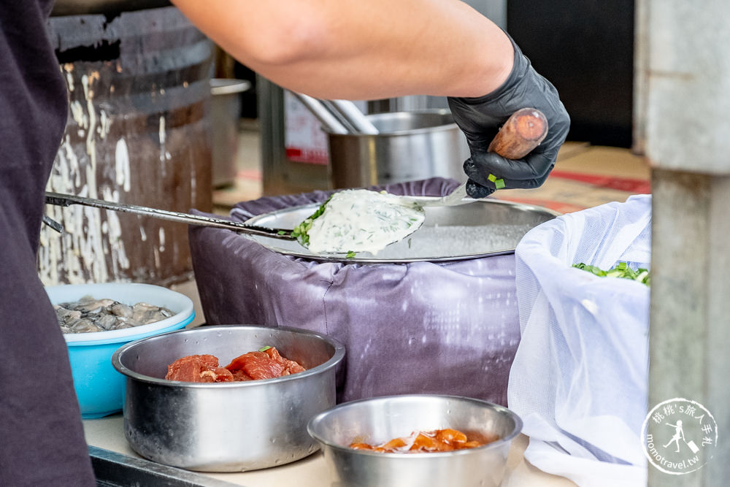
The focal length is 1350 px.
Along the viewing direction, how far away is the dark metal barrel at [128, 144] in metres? 2.04
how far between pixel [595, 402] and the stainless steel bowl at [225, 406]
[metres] 0.37
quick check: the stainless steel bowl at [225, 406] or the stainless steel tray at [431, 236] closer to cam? stainless steel bowl
